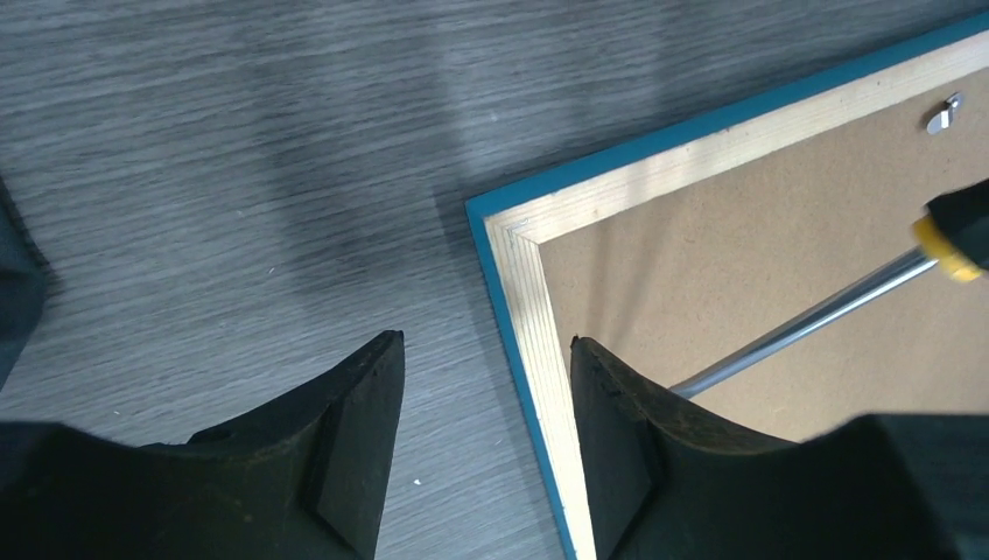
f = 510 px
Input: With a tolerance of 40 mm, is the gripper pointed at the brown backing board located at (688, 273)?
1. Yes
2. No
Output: 2
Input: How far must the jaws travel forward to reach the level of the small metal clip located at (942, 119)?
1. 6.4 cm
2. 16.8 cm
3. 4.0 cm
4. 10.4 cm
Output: 4
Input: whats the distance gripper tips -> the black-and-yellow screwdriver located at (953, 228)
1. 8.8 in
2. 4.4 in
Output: 2
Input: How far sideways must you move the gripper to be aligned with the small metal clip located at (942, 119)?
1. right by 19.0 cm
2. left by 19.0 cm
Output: 1
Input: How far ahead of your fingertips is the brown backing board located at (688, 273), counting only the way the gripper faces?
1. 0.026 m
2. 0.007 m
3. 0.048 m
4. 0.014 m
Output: 3
